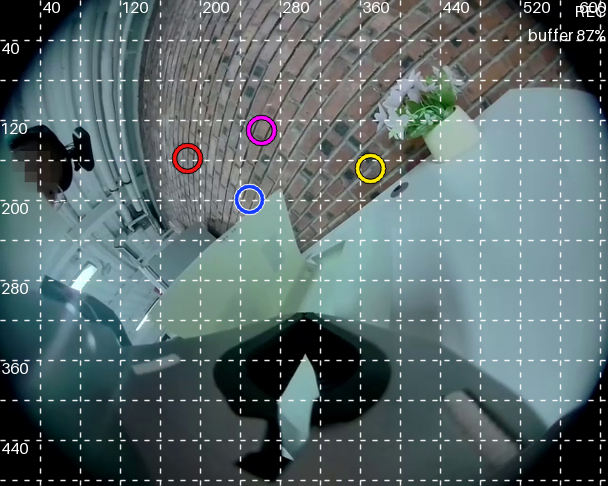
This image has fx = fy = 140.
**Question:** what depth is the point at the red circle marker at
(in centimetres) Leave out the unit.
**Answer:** 65.8

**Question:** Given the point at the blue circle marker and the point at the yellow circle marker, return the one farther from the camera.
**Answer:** point at the blue circle marker

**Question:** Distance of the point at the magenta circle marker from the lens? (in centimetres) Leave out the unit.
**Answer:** 43.8

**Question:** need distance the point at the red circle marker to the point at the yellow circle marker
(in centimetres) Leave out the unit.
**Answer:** 99.9

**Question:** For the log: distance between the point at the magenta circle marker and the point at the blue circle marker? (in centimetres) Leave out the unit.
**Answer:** 34.1

